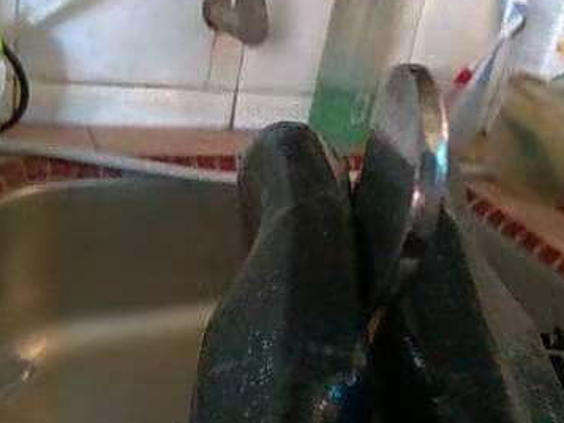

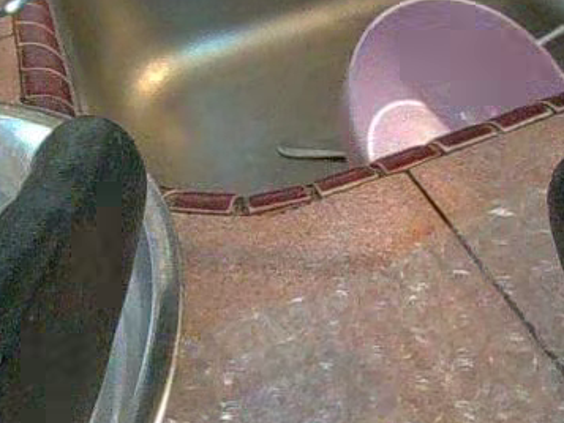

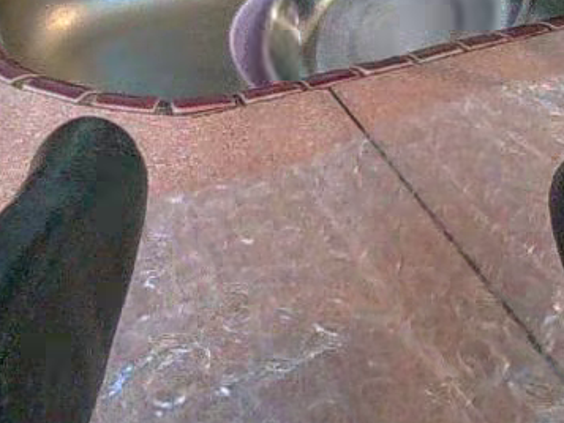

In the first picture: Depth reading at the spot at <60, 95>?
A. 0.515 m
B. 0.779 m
A
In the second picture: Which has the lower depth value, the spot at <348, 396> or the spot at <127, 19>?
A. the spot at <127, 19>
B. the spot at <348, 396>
B
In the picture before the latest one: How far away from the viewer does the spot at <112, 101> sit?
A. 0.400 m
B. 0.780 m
A
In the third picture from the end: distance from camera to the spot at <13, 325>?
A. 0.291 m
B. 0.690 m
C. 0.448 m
C
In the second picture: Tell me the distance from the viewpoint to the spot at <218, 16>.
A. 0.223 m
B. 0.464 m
B
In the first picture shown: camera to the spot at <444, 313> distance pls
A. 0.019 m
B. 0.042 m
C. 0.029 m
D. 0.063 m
D
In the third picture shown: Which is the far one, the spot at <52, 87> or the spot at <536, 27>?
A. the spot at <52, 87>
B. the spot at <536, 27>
B
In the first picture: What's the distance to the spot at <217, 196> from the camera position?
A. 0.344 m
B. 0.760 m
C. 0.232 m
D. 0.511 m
D
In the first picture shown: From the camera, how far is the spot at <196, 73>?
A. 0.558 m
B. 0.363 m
A
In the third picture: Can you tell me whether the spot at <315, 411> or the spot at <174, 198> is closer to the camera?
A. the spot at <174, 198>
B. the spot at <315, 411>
B
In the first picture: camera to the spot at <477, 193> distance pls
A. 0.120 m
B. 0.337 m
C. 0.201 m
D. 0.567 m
D
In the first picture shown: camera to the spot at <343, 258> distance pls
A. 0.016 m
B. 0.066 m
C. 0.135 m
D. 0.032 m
B
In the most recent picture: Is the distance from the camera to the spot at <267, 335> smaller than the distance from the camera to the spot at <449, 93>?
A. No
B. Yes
B
